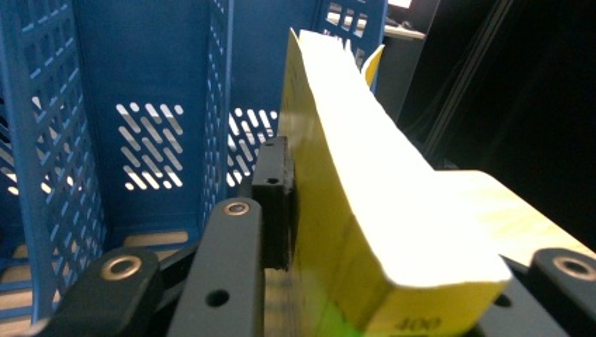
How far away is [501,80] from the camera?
133.1 centimetres

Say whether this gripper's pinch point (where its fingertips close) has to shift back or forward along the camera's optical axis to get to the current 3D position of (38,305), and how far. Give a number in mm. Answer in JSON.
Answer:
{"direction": "forward", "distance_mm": 24}

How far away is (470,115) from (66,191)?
5.360ft

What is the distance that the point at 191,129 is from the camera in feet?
0.859

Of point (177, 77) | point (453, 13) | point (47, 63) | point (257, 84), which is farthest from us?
point (453, 13)

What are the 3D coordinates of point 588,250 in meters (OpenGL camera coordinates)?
(0.430, -0.122, -0.449)

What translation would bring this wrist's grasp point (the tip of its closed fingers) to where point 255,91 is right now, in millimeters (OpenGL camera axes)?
(-47, 68, -151)

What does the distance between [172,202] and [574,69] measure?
1.460 meters

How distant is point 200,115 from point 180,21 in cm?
7.3

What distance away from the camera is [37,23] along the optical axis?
0.136 meters

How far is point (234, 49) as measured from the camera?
0.778ft

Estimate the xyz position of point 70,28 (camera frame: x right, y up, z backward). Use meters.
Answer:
(-0.134, 0.083, -0.179)

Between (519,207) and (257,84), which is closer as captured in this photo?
(257,84)

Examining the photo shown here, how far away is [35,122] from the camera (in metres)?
0.134

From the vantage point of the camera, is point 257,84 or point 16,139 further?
point 257,84

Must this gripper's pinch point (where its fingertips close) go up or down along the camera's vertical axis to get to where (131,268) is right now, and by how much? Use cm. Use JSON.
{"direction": "down", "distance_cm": 1.9}

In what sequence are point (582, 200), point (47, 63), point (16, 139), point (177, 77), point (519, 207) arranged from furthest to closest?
point (582, 200), point (519, 207), point (177, 77), point (47, 63), point (16, 139)

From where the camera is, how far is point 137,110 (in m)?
0.238

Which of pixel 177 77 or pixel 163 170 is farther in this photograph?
pixel 163 170

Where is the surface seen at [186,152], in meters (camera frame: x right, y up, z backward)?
(-0.100, 0.015, -0.273)

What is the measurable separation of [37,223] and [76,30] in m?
0.128

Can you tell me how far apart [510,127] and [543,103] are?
0.484 feet

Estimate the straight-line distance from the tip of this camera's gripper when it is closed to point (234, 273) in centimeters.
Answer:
6.0

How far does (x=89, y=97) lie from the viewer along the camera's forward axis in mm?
214

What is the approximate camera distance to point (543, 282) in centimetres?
6.2

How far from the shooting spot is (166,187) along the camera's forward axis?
0.288m

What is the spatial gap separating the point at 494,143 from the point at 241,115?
1.481m
